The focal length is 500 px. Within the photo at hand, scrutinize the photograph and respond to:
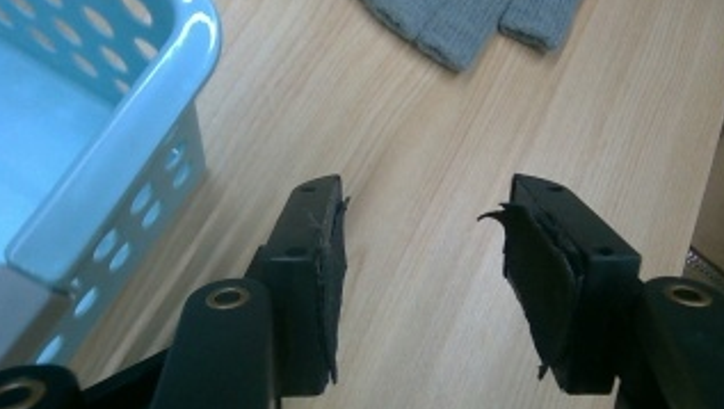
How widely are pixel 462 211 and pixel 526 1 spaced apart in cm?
10.5

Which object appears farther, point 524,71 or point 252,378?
point 524,71

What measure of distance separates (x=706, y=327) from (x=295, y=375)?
63 millimetres

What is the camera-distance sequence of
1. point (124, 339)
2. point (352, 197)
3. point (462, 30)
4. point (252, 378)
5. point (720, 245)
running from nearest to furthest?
point (252, 378) < point (124, 339) < point (352, 197) < point (462, 30) < point (720, 245)

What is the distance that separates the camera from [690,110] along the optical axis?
0.756ft

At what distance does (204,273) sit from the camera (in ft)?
0.547

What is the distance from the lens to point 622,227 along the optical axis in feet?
0.660

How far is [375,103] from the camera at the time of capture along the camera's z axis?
0.200 metres

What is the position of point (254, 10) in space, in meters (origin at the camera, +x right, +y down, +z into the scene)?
(-0.043, -0.078, 0.204)

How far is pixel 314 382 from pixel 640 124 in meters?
0.206

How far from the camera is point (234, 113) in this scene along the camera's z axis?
0.188 metres

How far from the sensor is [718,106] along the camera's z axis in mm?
235

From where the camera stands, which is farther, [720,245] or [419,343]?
[720,245]

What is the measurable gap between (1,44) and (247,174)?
94 millimetres

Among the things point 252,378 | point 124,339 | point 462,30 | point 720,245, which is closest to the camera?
point 252,378

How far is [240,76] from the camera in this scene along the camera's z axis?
0.193 meters

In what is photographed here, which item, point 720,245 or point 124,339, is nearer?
point 124,339

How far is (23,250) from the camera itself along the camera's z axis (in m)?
0.085

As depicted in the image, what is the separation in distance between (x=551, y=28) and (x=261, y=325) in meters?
0.201

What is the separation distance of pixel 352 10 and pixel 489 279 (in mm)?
126

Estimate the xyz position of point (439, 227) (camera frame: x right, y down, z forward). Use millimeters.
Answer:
(30, 9, 187)

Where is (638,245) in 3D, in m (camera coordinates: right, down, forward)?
(0.116, 0.017, 0.200)

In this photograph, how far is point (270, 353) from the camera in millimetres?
65
